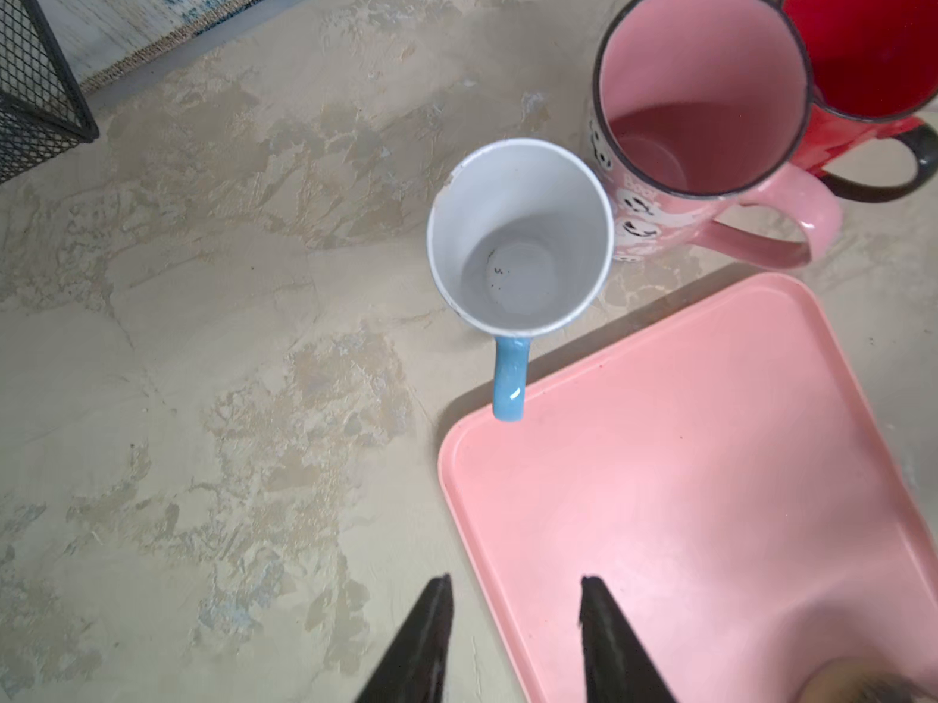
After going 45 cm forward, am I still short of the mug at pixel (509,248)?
no
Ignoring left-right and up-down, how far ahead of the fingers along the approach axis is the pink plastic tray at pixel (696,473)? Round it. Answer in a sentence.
For the fingertips to be even with the pink plastic tray at pixel (696,473), the arm must advance 13 cm.
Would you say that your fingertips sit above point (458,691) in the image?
Yes.
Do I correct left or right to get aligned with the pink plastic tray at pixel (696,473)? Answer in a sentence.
Compared with the jaws, the pink plastic tray at pixel (696,473) is off to the right.
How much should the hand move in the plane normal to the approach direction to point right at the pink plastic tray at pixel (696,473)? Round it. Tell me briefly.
Go 12 cm right and 11 cm down.
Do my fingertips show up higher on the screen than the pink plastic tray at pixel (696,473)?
No.
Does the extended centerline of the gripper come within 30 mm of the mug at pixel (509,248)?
yes
